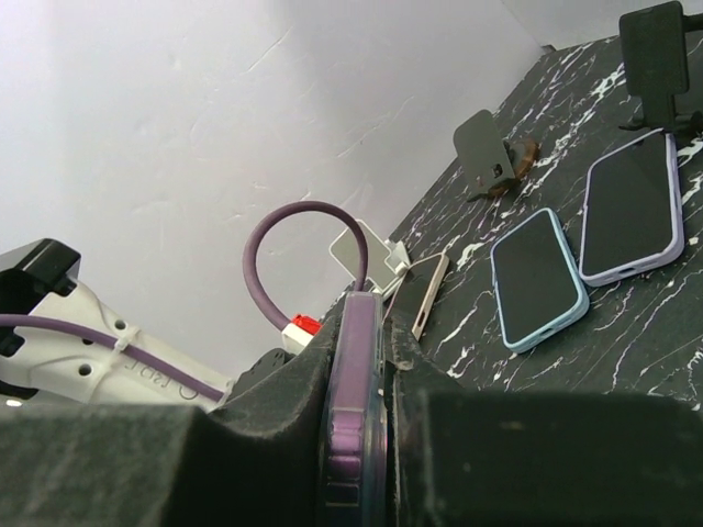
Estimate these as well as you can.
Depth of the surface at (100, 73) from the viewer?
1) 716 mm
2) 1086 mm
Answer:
1) 716 mm
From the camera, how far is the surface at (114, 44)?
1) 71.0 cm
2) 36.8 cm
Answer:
1) 71.0 cm
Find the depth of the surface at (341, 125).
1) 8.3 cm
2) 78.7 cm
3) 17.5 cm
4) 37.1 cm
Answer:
2) 78.7 cm
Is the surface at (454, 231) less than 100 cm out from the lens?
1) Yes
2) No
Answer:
1) Yes
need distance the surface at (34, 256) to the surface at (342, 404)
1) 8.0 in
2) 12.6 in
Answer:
2) 12.6 in
